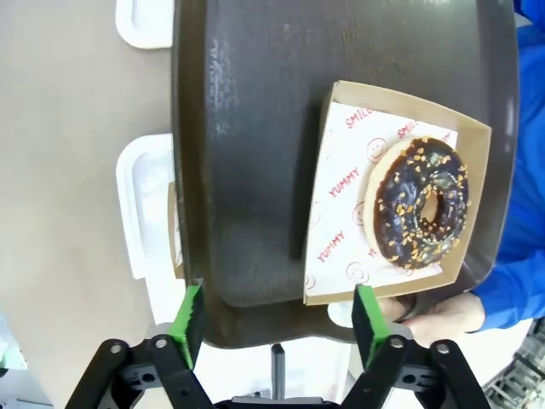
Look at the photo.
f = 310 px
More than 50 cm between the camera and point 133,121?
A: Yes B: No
B
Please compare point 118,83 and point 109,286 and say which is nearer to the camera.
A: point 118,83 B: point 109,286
A
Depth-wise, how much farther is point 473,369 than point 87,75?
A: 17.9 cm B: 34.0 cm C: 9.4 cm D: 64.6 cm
D
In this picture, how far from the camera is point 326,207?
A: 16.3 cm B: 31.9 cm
A
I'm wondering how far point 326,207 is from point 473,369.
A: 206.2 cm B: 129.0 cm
B
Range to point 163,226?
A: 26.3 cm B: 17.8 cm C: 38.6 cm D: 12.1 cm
C
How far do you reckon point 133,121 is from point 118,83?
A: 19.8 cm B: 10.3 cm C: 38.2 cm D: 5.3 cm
D
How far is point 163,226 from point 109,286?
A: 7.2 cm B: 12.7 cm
B
